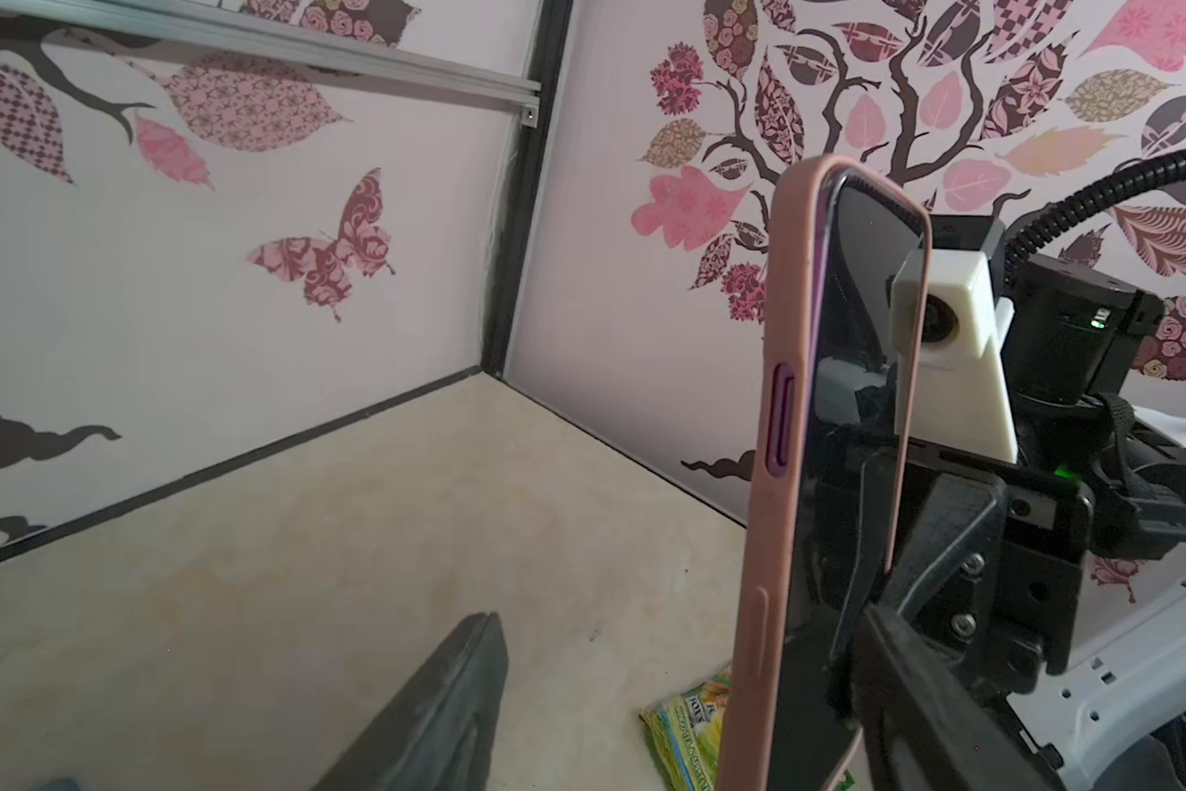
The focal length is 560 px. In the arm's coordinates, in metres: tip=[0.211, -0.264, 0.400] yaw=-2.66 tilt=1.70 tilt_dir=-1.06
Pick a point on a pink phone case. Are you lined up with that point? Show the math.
Pink phone case: pixel (808, 182)
Where the gripper would land if lowered straight down: below the image
Offset right in the image ~ 0.011 m
Offset up in the image ~ 0.041 m
Image right, in the arm's axes = (cos(yaw), sin(yaw)) = (cos(-2.66), sin(-2.66)) = (-0.886, -0.463)
Image up, in the arm's axes = (-sin(yaw), cos(yaw)) = (0.463, -0.886)
Move = offset right * image right + offset up * image up = 0.011 * (-0.886, -0.463) + 0.041 * (0.463, -0.886) = (0.009, -0.041) m
Goal = tip + move = (0.211, -0.264) + (0.009, -0.041) = (0.220, -0.305) m
Distance to move = sqrt(0.009**2 + (-0.041)**2) = 0.042 m
Lined up (within 0.02 m)? 0.042 >= 0.02, so no
